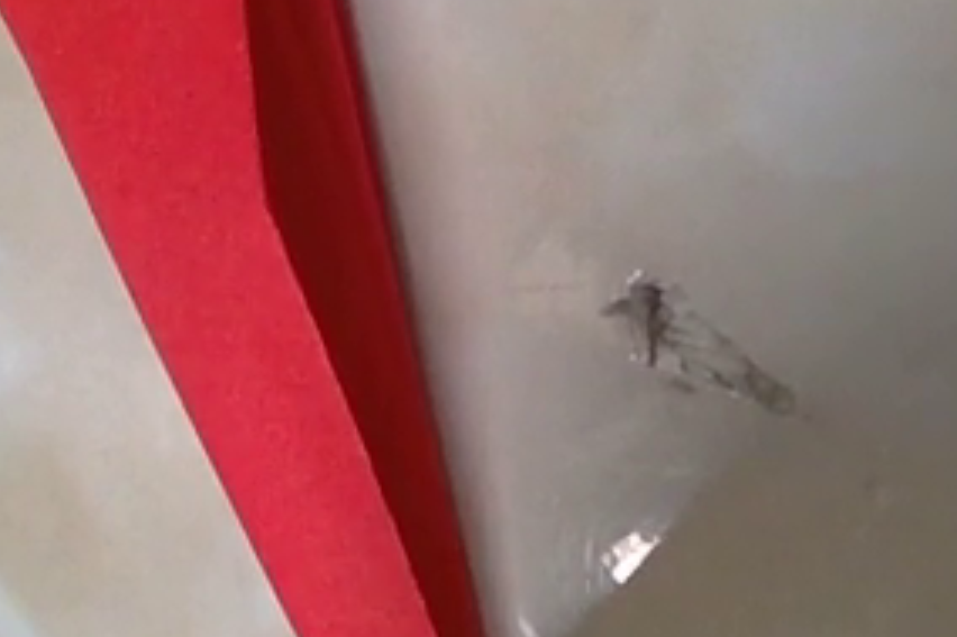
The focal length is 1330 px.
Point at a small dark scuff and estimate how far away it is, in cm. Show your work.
Pixel: (689, 338)
Edges: (617, 294), (745, 399)
Size in pixels = sqrt((745 - 617)**2 + (399 - 294)**2) = 166 px
Physical size ~ 1.0 cm
Distance = focal length * physical size / size in pixels = 1330 * 1.0 / 166 = 8.0 cm
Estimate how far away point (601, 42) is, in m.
0.080
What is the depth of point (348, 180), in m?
0.092
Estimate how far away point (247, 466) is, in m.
0.106
